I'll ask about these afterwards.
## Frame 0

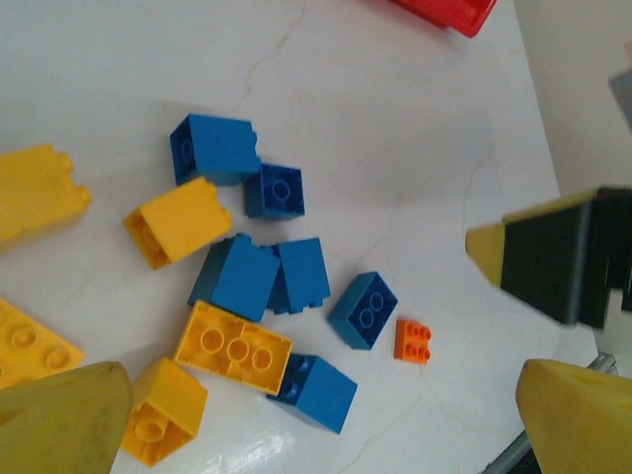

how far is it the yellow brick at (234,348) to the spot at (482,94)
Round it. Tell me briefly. approx 18 inches
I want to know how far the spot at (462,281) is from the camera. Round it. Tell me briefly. Maybe 16 inches.
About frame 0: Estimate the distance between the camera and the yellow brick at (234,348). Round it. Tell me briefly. 8 inches or so.
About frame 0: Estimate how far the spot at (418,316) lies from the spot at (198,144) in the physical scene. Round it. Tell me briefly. Somewhere around 9 inches.
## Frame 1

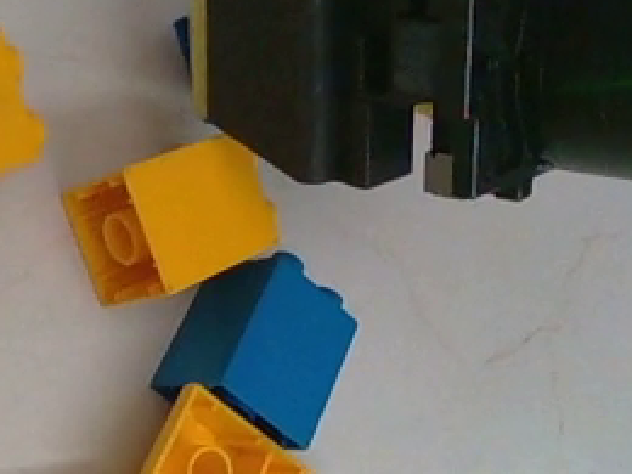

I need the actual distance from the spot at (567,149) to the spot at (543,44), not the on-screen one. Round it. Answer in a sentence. It's about 1 inch.
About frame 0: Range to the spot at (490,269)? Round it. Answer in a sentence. It's about 8 inches away.
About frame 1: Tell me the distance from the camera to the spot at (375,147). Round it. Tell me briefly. Around 9 inches.
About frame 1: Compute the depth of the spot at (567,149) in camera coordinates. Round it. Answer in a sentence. That's 8 inches.
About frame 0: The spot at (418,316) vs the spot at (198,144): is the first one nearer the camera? no
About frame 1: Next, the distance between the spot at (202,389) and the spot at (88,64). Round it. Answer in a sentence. My estimate is 4 inches.
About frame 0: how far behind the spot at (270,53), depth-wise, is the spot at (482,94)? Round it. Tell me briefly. by 8 inches
